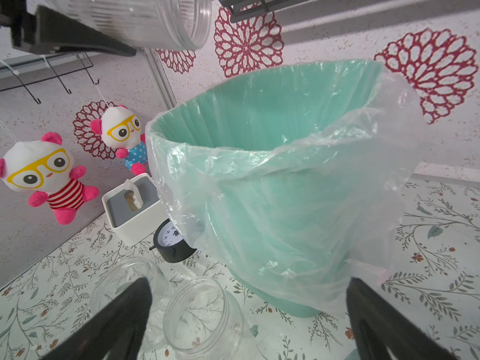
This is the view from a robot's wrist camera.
[INFO] fingertips to the jar at pixel x=206, y=328: left by 6.4 centimeters, down by 23.1 centimeters, forward by 10.9 centimeters
